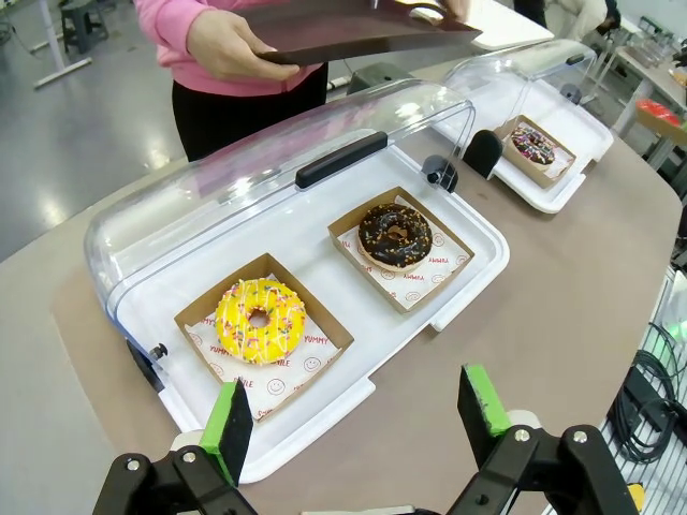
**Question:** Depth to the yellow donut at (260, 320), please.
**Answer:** approximately 40.5 cm

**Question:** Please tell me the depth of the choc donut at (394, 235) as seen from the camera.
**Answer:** approximately 47.7 cm

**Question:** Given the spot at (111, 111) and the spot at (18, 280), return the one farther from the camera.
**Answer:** the spot at (111, 111)

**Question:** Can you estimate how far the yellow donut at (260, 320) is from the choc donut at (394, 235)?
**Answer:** approximately 19.3 cm

